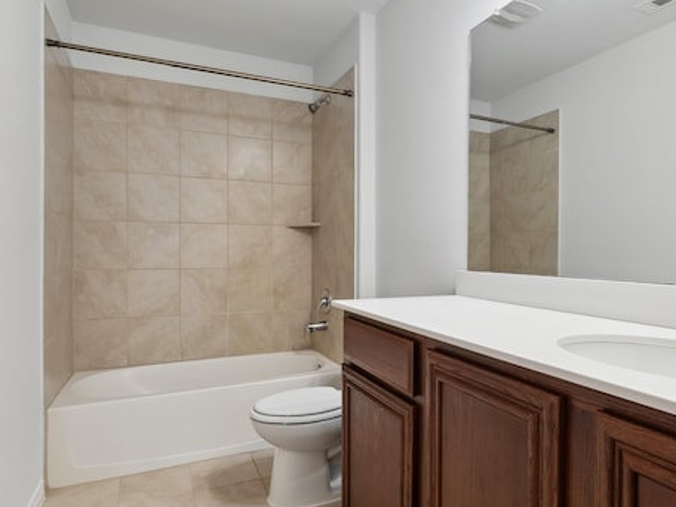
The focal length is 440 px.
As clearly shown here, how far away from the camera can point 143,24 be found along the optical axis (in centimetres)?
262

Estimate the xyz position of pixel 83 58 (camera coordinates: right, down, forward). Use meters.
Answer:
(-1.49, -1.15, 2.64)

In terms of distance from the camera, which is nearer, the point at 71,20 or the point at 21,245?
the point at 21,245

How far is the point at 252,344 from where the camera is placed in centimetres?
305

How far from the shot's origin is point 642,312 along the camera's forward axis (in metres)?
1.05

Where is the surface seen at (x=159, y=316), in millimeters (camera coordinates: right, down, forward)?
(-1105, 387, 2847)

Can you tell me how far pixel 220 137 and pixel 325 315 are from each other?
137cm

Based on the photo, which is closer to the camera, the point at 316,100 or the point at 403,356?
the point at 403,356

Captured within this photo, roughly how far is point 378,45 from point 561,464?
87.8 inches

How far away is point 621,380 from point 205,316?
266 cm

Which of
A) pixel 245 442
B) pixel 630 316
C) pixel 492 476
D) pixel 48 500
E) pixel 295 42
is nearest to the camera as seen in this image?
pixel 492 476

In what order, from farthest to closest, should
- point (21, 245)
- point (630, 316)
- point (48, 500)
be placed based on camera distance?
1. point (48, 500)
2. point (21, 245)
3. point (630, 316)

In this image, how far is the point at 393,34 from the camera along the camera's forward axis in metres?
2.20

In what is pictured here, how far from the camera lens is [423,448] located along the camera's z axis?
3.55ft

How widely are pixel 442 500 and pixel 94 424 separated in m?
1.76

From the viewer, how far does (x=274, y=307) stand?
3.10 meters

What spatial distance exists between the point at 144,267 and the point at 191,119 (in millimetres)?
989

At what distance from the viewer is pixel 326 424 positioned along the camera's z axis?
1792 mm

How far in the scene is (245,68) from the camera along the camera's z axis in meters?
2.98

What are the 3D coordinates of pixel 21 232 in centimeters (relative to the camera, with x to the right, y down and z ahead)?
(-112, -8, 165)

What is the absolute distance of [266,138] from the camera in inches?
120

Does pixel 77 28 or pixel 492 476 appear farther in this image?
pixel 77 28

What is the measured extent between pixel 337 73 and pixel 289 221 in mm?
1050
